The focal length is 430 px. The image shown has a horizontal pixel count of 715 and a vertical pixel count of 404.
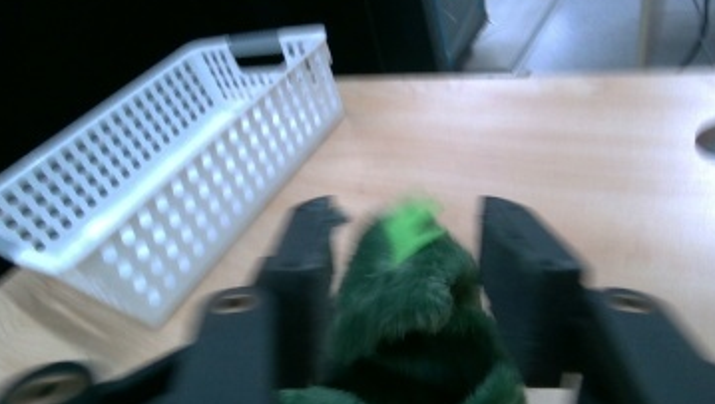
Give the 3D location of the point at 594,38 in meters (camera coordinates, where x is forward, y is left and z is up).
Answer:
(1.678, -0.937, 0.645)

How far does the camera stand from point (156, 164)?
487 millimetres

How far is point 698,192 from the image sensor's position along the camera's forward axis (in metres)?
0.24

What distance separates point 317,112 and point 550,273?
14.07 inches

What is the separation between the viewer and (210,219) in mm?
330

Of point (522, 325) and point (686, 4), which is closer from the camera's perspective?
point (522, 325)

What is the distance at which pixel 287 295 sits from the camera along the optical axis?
0.252 ft

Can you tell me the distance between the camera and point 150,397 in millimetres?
65

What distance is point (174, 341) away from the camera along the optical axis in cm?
29.5

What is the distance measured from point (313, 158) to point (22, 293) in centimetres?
29.7

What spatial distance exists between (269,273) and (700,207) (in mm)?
258

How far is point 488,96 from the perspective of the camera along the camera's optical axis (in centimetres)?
38.5

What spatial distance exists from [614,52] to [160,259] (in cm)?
176.5

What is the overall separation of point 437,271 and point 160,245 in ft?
0.85

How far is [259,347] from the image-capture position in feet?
0.20

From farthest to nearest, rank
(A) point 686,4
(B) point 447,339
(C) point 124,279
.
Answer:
(A) point 686,4
(C) point 124,279
(B) point 447,339

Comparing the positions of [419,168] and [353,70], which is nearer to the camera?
[419,168]

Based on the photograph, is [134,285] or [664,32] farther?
[664,32]

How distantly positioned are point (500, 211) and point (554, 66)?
1.77 metres

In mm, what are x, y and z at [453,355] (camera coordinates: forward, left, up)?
(88, -20, -32)

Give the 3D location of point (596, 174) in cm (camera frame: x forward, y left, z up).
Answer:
(27.5, -15.5, 1.8)

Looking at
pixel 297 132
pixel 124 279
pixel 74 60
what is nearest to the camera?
pixel 124 279

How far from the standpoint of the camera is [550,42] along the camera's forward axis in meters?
1.76
